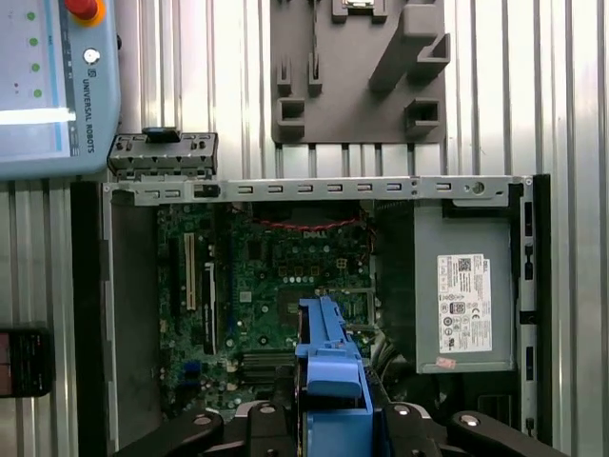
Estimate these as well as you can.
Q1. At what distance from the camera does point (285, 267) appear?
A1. 0.428 meters

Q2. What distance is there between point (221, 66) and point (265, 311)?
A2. 0.293 meters

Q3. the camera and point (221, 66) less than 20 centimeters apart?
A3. No

